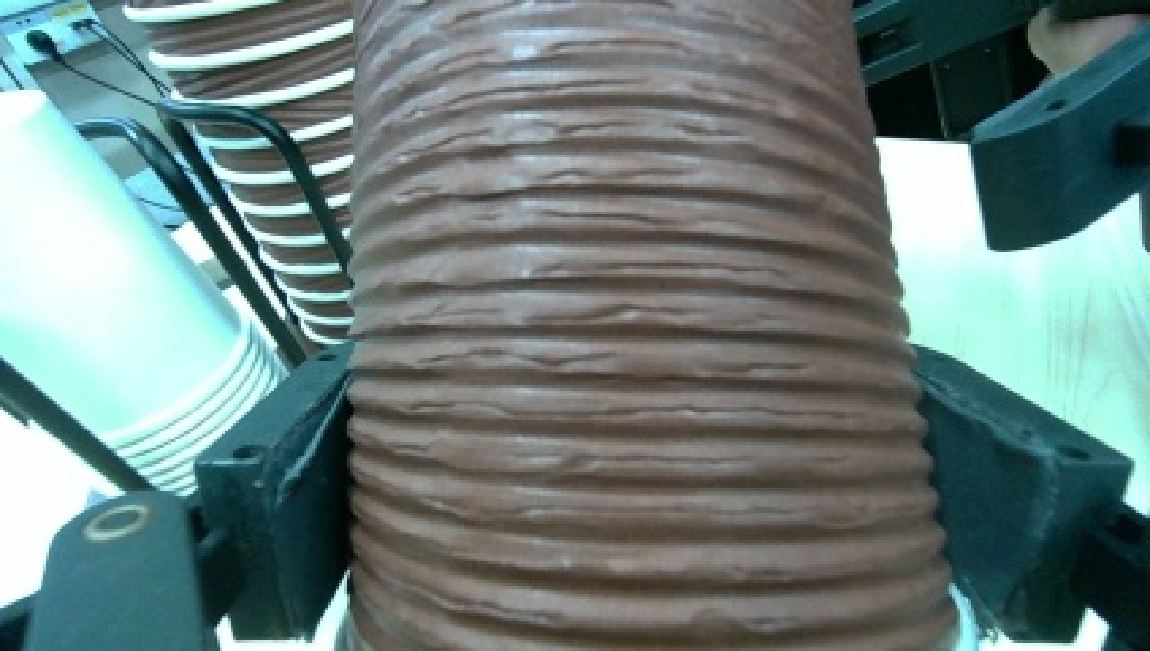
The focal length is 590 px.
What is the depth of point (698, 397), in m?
0.05
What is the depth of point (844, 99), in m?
0.07
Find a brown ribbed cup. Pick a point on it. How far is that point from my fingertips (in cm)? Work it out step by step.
Where the fingertips would meet: pixel (624, 365), depth ≈ 11.4 cm
Brown ribbed cup: pixel (641, 462), depth ≈ 5.0 cm
Forward = object depth − fingertip depth = 5.0 − 11.4 = -6.4 cm
Right of the fingertips ≈ -0.4 cm
Down from the fingertips ≈ 0.4 cm
Straight-line distance = √(forward² + right² + down²) = √((-6.4)² + (-0.4)² + 0.4²) = 6.4 cm
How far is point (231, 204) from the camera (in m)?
0.24
